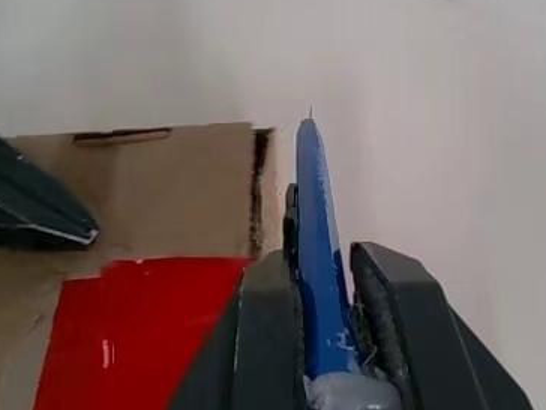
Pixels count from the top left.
[INFO] point (297, 311) depth estimate (inches): 3
[INFO] point (243, 170) depth estimate (inches): 7
[INFO] point (30, 305) depth estimate (inches): 6
